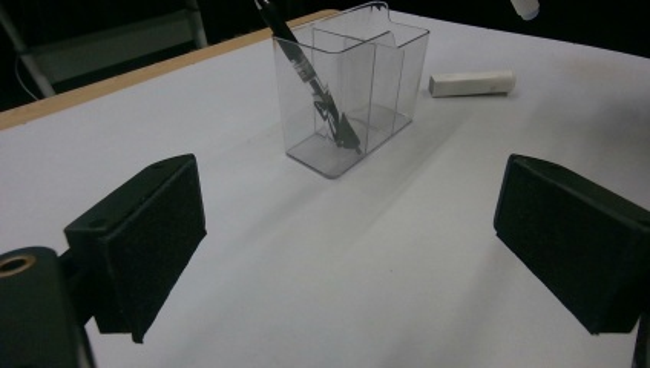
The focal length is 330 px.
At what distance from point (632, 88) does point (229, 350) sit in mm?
495

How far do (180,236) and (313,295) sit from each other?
12.6cm

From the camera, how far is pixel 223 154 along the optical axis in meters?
0.298

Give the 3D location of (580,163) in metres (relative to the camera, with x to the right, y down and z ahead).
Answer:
(0.218, -0.018, 0.282)

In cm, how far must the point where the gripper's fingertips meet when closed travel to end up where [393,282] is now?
10.8

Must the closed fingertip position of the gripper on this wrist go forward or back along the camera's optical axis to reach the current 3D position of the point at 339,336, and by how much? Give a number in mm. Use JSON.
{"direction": "forward", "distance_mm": 63}

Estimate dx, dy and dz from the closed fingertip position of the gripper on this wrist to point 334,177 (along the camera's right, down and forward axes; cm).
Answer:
(-0.2, -0.8, 15.8)

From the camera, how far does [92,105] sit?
37.2cm

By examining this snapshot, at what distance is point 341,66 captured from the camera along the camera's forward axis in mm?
210

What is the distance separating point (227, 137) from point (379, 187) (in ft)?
0.510

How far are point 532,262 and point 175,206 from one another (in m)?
0.085

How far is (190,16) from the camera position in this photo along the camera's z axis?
163.2 centimetres

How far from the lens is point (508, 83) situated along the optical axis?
1.191 ft

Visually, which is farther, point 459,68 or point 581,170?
point 459,68

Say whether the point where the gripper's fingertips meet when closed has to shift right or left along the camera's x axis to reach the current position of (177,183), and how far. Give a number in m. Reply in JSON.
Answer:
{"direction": "left", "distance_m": 0.046}

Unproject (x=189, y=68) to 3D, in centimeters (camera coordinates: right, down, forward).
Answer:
(-18.3, -15.6, 44.6)

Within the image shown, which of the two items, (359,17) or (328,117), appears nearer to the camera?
(328,117)

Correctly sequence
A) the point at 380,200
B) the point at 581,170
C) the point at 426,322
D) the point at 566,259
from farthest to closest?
the point at 581,170, the point at 380,200, the point at 426,322, the point at 566,259

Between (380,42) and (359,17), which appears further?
(359,17)

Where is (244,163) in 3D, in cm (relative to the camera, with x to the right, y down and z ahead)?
(-7.0, -1.8, 28.9)

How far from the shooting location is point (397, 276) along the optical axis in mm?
201

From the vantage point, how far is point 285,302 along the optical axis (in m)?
0.190

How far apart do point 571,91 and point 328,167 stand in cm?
31.6

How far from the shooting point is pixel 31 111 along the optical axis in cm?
40.5

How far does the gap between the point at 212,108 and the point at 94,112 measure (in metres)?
0.127

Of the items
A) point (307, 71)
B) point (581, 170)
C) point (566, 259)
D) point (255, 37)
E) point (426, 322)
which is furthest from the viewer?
point (255, 37)

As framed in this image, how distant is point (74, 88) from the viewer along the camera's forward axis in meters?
1.456
